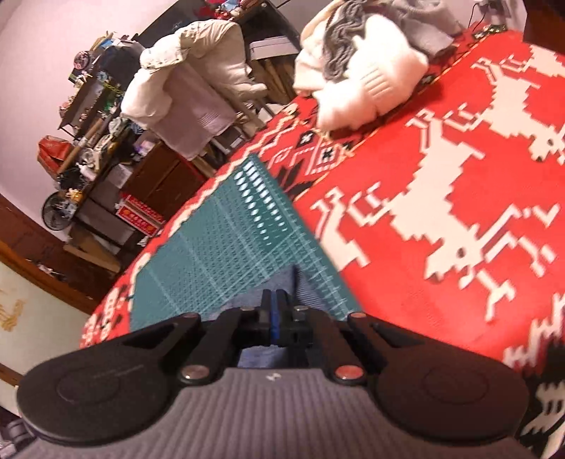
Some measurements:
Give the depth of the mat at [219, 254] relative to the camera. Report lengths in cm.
Maybe 27cm.

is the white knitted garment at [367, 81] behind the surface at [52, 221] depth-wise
No

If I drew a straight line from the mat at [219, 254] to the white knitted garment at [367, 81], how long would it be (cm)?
Estimated: 22cm.

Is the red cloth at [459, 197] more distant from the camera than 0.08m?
Yes

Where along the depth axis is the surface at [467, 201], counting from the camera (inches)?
I'd say 5in.

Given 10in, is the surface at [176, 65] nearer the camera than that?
No

